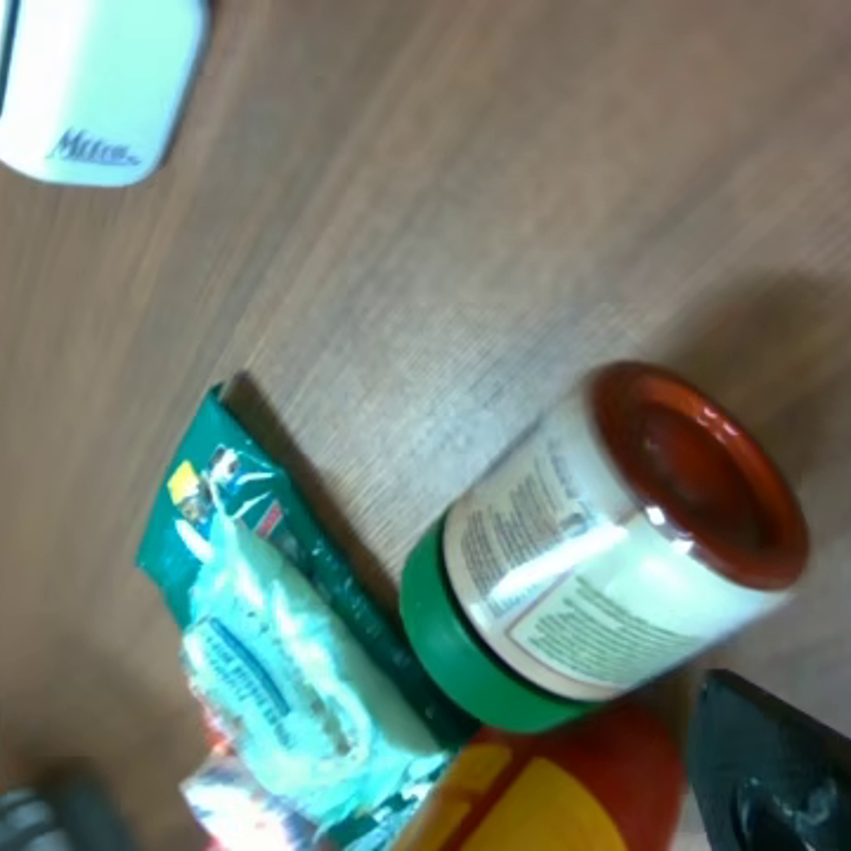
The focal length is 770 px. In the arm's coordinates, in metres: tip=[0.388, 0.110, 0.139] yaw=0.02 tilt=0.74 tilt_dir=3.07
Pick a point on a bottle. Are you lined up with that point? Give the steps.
Bottle: at (618, 547)
Spot straight below the gripper: (640, 475)
Gap right in the image ≈ 0.001 m
Gap up in the image ≈ -0.014 m
Image right, in the arm's axes = (cos(yaw), sin(yaw)) = (cos(0.02), sin(0.02)) = (1.000, 0.020)
Image up, in the arm's axes = (-sin(yaw), cos(yaw)) = (-0.020, 1.000)
Move = gap right × image right + gap up × image up = 0.001 × (1.000, 0.020) + (-0.014) × (-0.020, 1.000) = (0.001, -0.014) m
Target = tip + move = (0.388, 0.110) + (0.001, -0.014) = (0.389, 0.096) m
Distance to move = √(0.001² + (-0.014)²) = 0.014 m
Lined up (within 0.02 m)? 0.014 < 0.02, so yes
